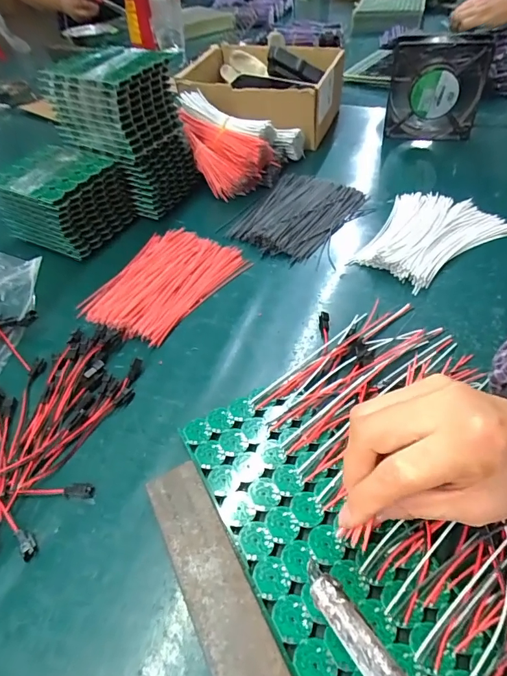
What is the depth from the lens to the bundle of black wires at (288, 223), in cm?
49.6
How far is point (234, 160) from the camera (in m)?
0.524
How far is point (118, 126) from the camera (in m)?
0.453
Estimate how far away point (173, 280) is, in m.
0.422
